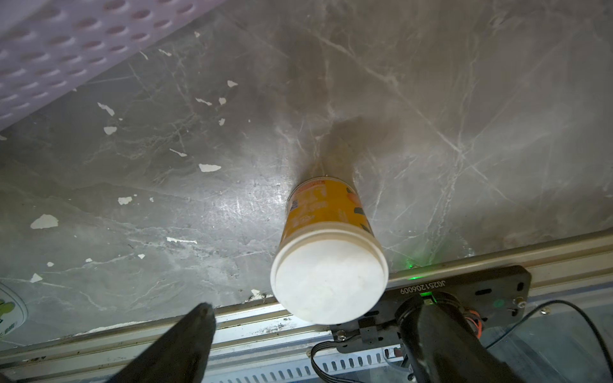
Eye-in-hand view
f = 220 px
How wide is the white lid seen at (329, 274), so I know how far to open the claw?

65 millimetres

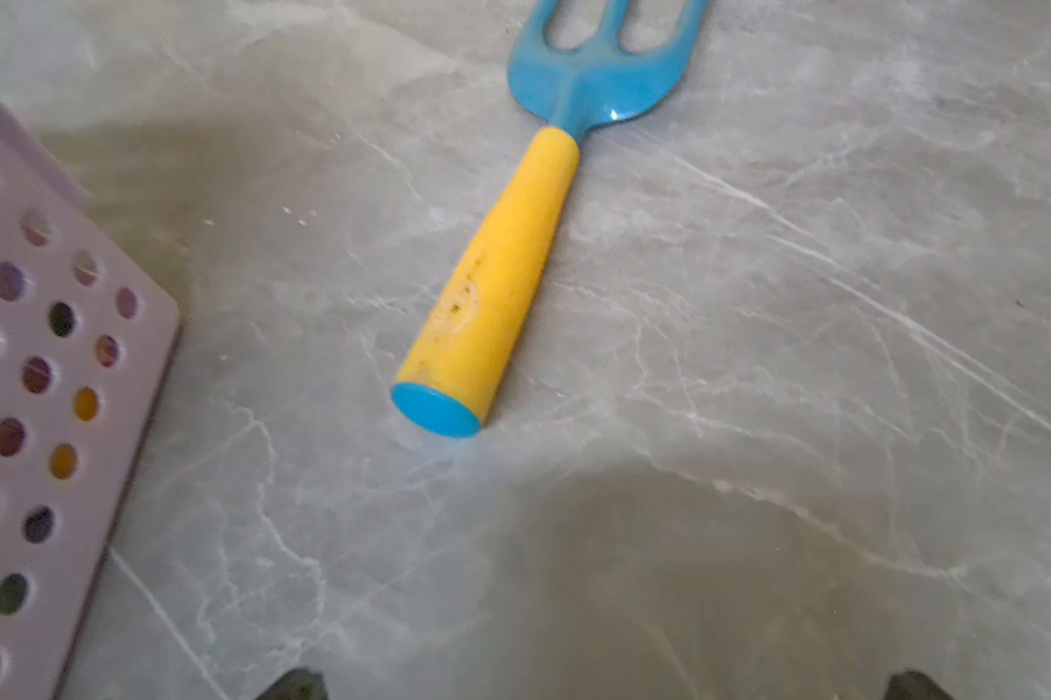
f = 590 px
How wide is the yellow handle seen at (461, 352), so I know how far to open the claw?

23 millimetres

